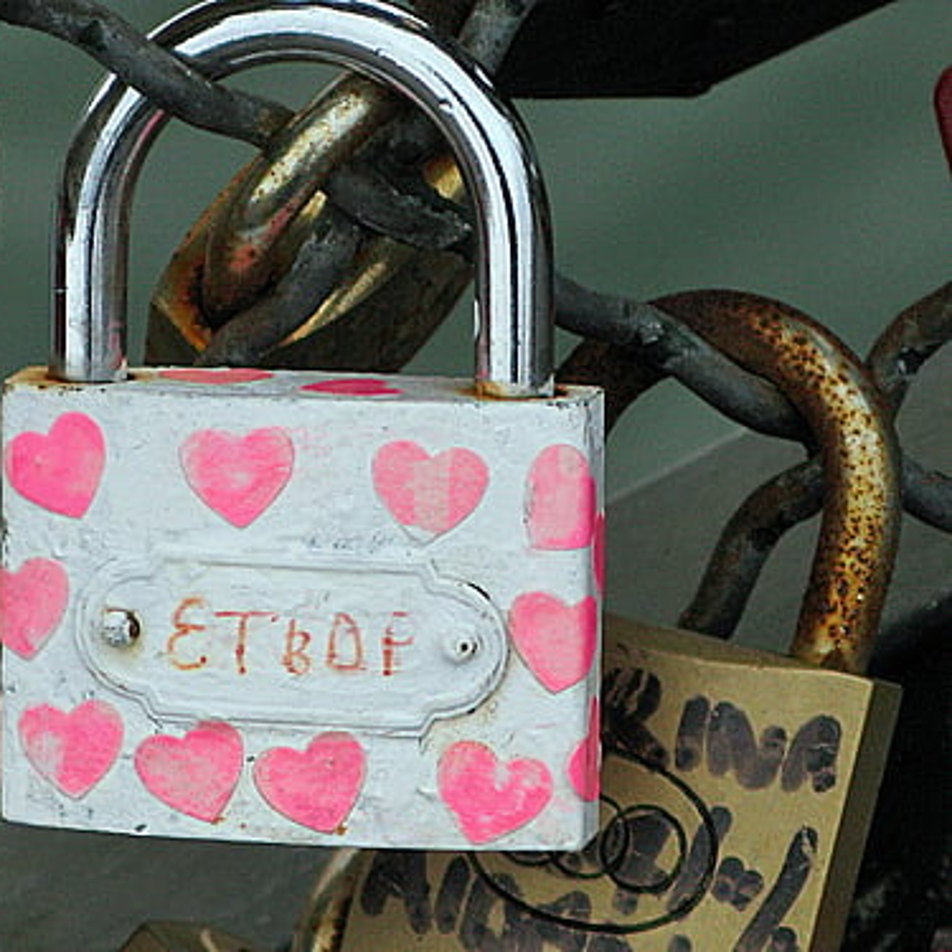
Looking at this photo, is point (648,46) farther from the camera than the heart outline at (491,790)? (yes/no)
yes

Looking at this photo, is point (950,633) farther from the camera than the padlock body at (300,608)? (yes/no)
yes

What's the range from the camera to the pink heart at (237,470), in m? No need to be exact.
0.35

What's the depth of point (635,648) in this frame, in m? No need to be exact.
0.39

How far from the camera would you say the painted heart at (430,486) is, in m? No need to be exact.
0.35

